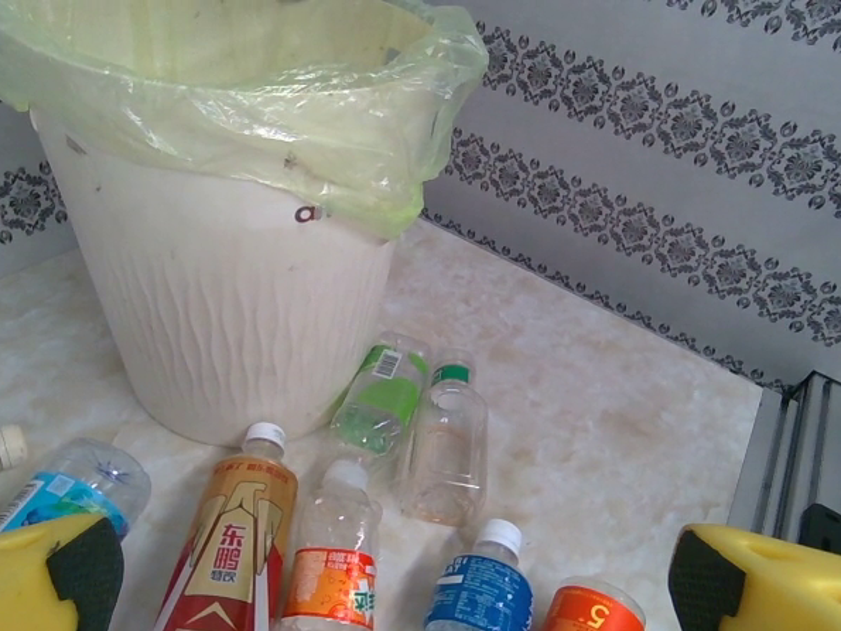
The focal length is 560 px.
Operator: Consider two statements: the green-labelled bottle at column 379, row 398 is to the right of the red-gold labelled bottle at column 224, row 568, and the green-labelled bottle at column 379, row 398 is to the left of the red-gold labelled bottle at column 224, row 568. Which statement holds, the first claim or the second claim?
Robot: the first claim
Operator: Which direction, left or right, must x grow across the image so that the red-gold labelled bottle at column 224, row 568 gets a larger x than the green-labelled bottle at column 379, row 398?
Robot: left
